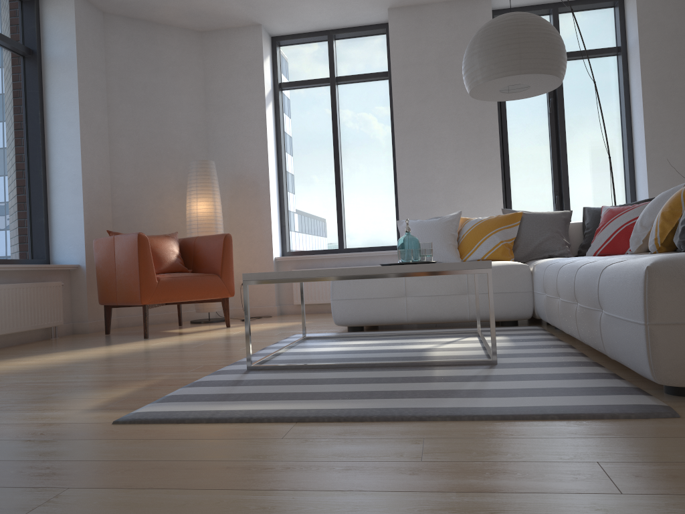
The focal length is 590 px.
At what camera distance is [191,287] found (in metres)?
4.68

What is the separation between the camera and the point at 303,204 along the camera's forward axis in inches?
255

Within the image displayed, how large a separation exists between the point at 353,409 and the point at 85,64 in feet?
15.5

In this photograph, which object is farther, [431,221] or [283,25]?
[283,25]

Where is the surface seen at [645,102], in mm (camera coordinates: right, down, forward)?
(2796, -1430, 5480)

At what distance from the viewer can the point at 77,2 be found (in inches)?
206

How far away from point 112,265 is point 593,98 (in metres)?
4.84

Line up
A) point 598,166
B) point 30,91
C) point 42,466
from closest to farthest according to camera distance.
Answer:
point 42,466 < point 30,91 < point 598,166

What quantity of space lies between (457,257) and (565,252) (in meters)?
0.79

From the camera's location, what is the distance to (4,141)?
4.91 metres

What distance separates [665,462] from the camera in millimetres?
1246

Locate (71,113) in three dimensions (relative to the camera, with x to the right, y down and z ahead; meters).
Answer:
(-2.37, -1.25, 5.19)

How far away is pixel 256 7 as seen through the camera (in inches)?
224

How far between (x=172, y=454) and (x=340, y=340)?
2107 mm

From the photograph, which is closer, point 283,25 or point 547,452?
point 547,452

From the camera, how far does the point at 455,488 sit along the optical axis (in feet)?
3.82

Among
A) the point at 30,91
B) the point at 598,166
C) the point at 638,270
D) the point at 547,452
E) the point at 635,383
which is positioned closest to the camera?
the point at 547,452

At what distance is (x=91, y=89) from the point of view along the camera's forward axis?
17.7ft

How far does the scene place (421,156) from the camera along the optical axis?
5.81m

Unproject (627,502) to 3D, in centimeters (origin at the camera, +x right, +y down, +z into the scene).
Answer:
(51, 44, 106)

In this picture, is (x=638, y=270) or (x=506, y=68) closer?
(x=638, y=270)

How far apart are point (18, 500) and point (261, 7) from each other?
534 centimetres

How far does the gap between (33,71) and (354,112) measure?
309cm
